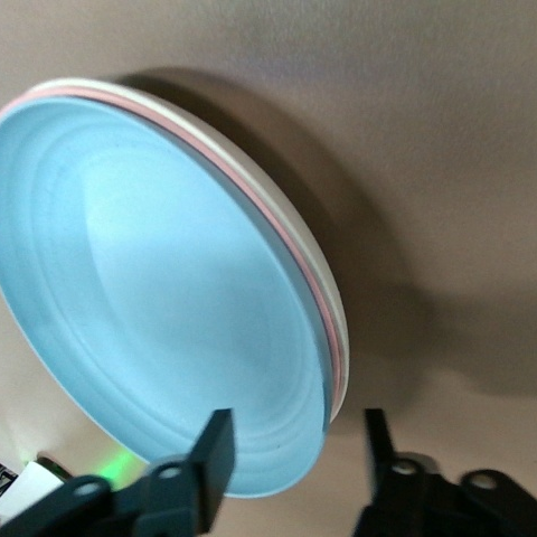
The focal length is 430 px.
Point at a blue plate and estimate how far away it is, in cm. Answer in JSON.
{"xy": [145, 280], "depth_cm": 22.3}
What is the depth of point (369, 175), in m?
0.15
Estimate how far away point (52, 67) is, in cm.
19.8
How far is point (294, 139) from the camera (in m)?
0.16
